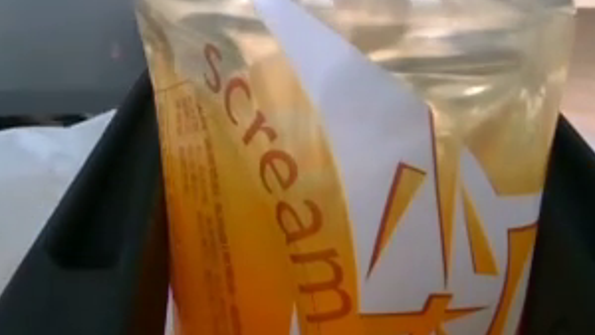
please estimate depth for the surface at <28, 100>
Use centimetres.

38.7cm.

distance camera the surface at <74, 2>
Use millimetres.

373mm.

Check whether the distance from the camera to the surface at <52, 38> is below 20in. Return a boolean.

True

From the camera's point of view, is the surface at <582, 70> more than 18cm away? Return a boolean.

True

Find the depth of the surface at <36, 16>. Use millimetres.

376mm.

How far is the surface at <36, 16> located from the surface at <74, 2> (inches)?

1.0in.

